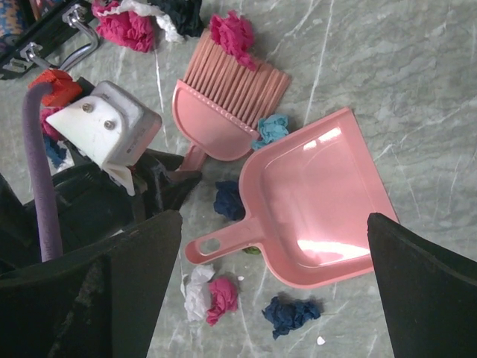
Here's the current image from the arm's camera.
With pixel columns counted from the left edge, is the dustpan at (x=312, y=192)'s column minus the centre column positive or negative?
positive
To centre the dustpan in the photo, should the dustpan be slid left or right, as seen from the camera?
left
